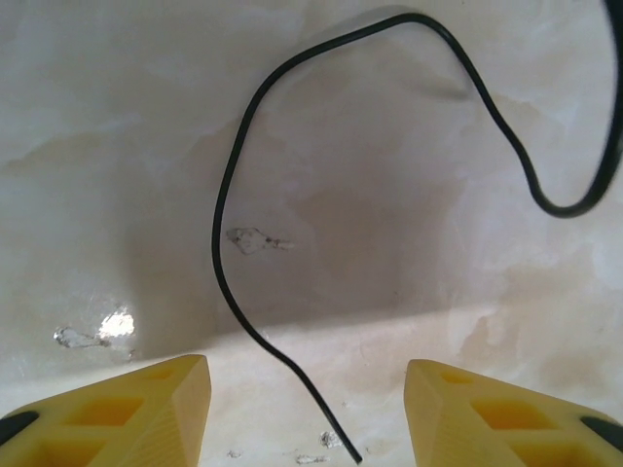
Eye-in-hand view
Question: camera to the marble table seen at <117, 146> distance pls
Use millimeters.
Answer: The camera is 84 millimeters from the marble table seen at <117, 146>.

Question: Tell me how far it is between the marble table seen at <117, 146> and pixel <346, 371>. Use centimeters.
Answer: The distance is about 8.6 centimeters.

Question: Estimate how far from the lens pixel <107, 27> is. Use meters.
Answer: Pixel <107, 27> sits about 0.077 meters away.

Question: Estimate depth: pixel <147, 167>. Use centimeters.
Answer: The camera is 8.7 centimeters from pixel <147, 167>.

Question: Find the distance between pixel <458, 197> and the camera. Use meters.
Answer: Close to 0.102 meters.

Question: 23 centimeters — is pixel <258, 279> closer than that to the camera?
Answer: yes

